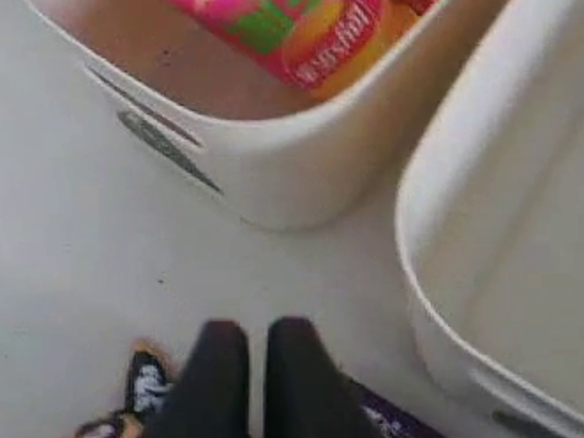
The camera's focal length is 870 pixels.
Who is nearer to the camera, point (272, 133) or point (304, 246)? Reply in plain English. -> Between point (304, 246) and point (272, 133), the nearer to the camera turns out to be point (272, 133).
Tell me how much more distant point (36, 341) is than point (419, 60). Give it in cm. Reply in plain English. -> The range offset of point (36, 341) beyond point (419, 60) is 10 cm.
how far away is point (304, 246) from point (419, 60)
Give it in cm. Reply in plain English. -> From point (419, 60) to point (304, 246) it is 13 cm.
